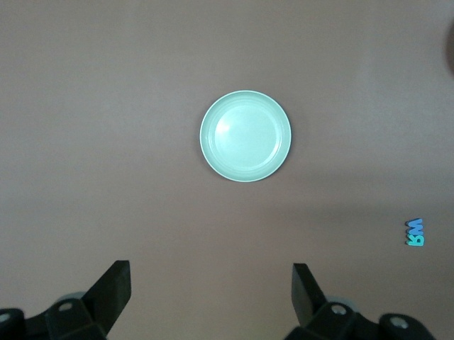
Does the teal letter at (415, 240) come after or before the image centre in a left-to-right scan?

after

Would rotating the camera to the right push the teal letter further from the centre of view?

no

